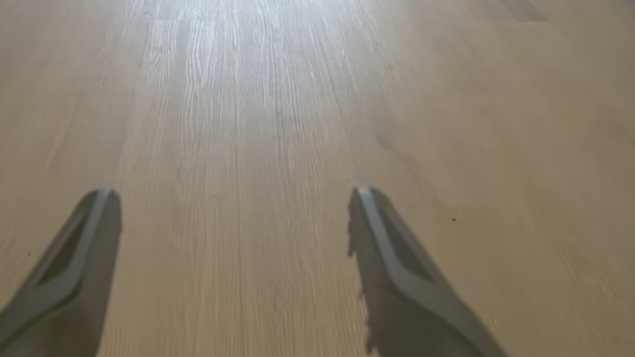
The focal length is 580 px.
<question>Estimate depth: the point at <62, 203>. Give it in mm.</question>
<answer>793 millimetres from the camera.</answer>
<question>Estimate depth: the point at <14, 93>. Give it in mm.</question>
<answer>990 millimetres from the camera.</answer>
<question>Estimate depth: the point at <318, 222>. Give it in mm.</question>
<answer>806 millimetres from the camera.</answer>
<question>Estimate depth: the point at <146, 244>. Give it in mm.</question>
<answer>749 millimetres from the camera.</answer>
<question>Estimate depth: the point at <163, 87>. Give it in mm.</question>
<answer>1036 millimetres from the camera.</answer>
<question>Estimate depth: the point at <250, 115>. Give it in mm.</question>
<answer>990 millimetres from the camera.</answer>
